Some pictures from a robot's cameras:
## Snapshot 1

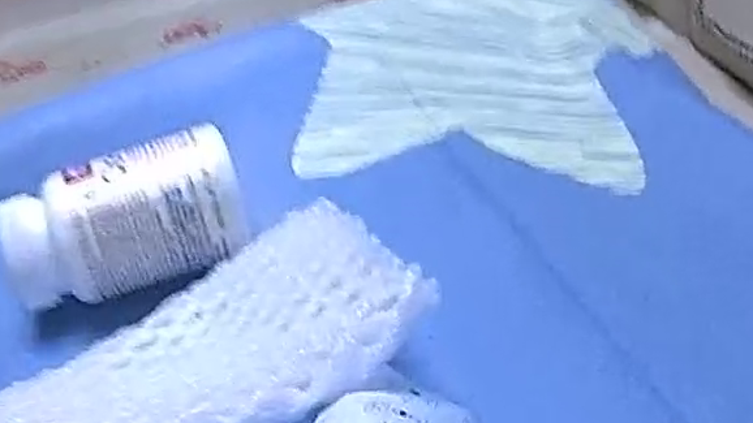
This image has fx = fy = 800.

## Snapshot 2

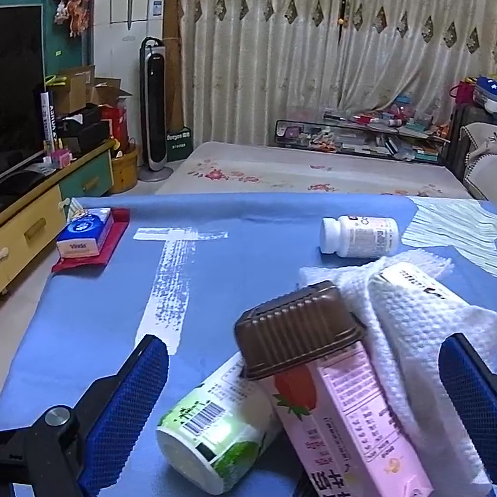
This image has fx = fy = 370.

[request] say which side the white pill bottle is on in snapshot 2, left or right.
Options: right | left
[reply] right
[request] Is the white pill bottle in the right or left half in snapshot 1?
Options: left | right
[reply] left
